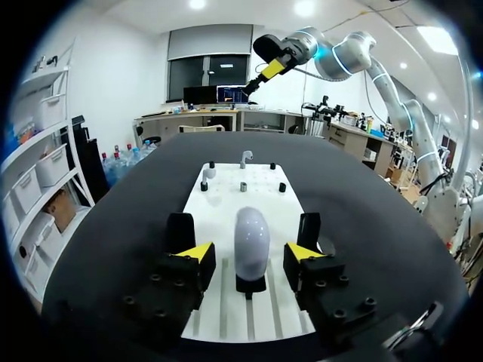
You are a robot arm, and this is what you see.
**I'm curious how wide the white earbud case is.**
2.2 cm.

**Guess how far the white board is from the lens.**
20.6 cm.

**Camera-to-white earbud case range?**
9.5 cm.

